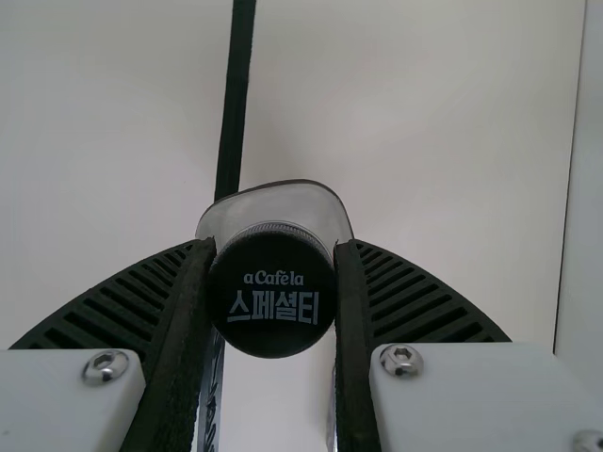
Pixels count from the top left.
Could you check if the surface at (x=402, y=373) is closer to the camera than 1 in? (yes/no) No
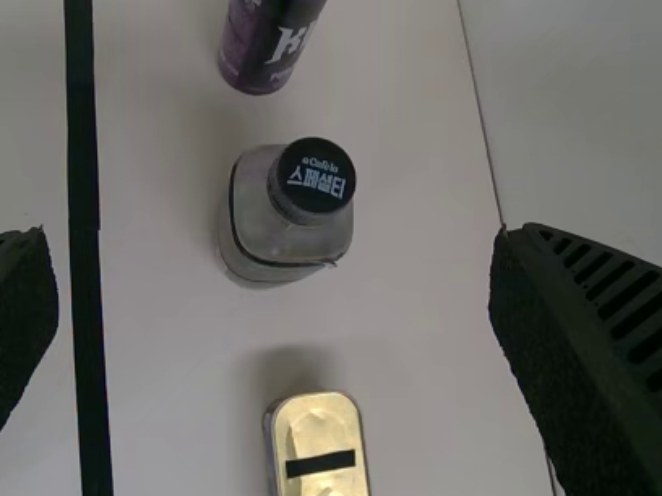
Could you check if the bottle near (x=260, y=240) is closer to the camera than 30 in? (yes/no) Yes
